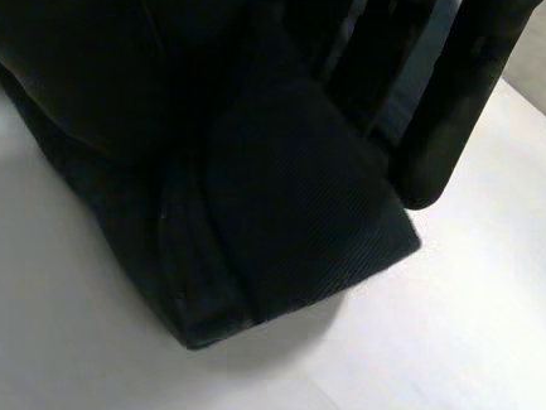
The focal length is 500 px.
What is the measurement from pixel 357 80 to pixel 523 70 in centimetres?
51.3

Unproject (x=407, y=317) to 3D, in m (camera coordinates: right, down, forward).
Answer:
(0.044, 0.037, 0.165)

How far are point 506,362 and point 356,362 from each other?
0.245 feet

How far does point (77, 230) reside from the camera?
11.5 centimetres

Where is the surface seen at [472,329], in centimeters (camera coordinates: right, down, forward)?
(7.2, 4.5, 18.1)

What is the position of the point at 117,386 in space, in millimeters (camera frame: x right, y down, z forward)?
(-30, 36, 97)

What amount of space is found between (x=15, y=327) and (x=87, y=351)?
0.014m

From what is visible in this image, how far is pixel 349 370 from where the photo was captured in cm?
13.5

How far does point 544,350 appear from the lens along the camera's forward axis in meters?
0.200

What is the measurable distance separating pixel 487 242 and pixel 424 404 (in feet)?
0.382

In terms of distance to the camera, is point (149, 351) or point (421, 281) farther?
point (421, 281)

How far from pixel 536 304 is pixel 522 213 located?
8.2 cm

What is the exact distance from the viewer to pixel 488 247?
0.233 m

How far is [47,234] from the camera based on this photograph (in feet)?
0.359

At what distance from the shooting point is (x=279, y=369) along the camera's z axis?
122 mm

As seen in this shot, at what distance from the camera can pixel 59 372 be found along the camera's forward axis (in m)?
0.093

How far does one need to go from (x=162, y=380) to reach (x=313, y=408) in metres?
0.039

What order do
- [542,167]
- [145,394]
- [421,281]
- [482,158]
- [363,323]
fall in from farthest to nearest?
[542,167]
[482,158]
[421,281]
[363,323]
[145,394]

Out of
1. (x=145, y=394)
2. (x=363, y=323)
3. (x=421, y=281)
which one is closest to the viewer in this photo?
(x=145, y=394)

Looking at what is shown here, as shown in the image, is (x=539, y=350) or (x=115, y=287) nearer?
(x=115, y=287)

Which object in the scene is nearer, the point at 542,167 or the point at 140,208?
the point at 140,208

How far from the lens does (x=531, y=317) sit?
21.2 centimetres

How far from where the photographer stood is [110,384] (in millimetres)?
97
